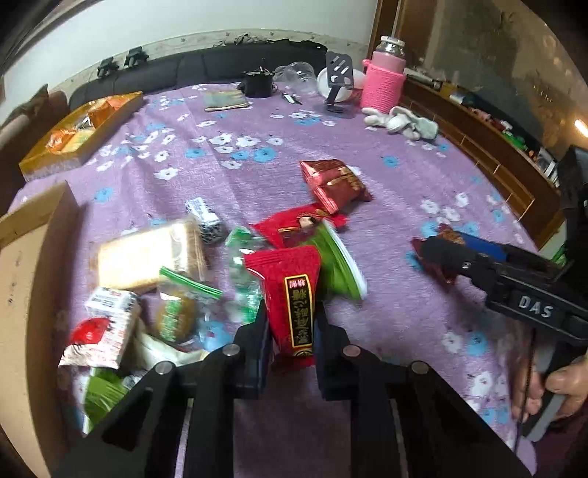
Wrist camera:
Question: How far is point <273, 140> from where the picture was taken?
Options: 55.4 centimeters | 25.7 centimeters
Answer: 25.7 centimeters

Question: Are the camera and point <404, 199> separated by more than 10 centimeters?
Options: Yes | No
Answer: Yes

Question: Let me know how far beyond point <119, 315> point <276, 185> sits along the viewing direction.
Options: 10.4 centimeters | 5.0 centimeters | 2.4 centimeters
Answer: 10.4 centimeters

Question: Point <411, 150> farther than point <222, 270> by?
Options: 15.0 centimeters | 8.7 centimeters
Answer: 15.0 centimeters

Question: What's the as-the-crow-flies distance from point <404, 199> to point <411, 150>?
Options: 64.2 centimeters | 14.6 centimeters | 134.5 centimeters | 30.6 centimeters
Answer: 14.6 centimeters

